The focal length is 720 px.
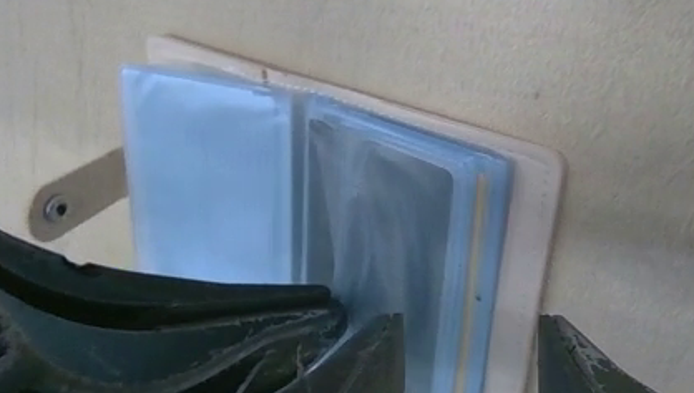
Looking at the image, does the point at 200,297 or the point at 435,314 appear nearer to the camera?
the point at 200,297

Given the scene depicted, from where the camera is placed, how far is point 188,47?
26.0 centimetres

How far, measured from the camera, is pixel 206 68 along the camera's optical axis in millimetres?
257

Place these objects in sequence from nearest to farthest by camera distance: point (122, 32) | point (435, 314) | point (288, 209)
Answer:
point (435, 314), point (288, 209), point (122, 32)

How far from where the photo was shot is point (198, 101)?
24.7cm

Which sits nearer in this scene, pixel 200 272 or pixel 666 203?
pixel 666 203

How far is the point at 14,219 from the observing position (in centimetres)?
39.3

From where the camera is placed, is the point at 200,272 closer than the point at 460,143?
No

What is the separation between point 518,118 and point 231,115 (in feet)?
0.328

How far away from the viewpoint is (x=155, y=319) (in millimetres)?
169

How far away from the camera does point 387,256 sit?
0.213 m

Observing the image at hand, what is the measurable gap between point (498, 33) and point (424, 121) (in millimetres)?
34

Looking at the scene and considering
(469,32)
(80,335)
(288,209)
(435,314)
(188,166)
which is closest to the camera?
(80,335)

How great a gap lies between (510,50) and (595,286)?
0.064 metres

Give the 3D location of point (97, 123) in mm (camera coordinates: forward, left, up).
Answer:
(314, 99, 29)

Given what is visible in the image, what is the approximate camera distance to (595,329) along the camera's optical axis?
18.2 centimetres

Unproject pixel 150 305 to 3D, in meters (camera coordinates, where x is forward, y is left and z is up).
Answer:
(0.169, 0.042, -0.024)

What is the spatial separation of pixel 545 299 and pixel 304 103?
3.70 inches

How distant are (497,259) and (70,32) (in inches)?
7.97

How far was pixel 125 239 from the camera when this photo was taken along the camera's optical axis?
1.074ft

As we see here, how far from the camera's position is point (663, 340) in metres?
0.169

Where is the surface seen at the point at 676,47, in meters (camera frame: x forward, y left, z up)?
(0.148, -0.071, 0.033)
